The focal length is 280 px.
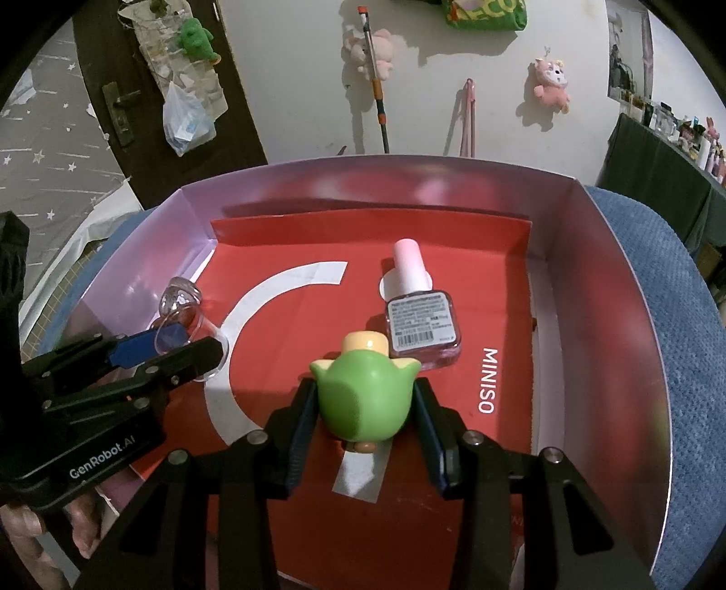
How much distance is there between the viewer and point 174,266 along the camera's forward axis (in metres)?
0.216

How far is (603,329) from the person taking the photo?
0.280 feet

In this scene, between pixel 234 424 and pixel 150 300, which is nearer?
pixel 234 424

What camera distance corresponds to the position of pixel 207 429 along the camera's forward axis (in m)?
0.130

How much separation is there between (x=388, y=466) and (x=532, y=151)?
141.8 centimetres

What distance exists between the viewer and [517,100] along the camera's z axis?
786mm

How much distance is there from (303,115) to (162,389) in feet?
4.679

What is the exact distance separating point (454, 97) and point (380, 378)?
128.4 cm

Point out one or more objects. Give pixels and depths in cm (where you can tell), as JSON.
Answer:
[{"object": "mop handle", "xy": [377, 86], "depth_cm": 81.6}, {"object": "white word MINISO", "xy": [488, 380], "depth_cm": 12.4}, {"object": "pink nail polish bottle", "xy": [423, 328], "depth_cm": 12.4}, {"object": "shallow pink-walled box", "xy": [604, 318]}, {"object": "white curved band", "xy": [254, 309]}]

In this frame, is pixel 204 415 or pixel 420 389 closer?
pixel 420 389

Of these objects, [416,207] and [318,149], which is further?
[318,149]

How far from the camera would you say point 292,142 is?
122.2 cm

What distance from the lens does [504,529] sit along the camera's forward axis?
4.1 centimetres

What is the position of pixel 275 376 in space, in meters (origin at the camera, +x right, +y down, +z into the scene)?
(-0.049, 0.034, 0.147)

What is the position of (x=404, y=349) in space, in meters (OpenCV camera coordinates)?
(0.018, 0.015, 0.121)

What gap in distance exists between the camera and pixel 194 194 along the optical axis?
0.202 meters

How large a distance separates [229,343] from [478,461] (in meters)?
0.158

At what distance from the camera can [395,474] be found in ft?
0.348
